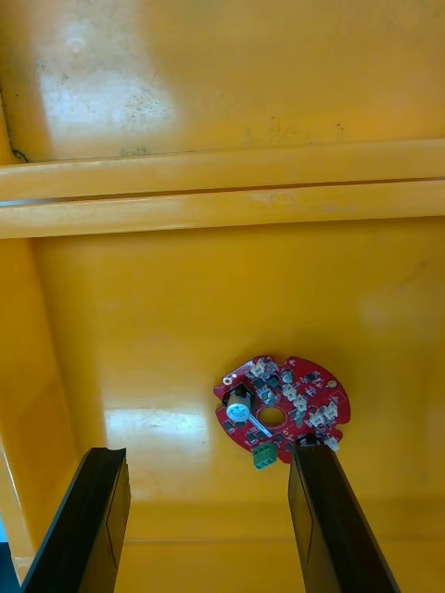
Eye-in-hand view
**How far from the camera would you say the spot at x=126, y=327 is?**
Somewhere near 249 mm.

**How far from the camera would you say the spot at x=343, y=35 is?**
Somewhere near 193 mm.

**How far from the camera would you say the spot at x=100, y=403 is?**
Somewhere near 269 mm.

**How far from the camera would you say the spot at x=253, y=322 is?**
Somewhere near 244 mm.

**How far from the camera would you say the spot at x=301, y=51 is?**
Somewhere near 196 mm.

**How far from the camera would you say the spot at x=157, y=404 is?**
Somewhere near 267 mm.

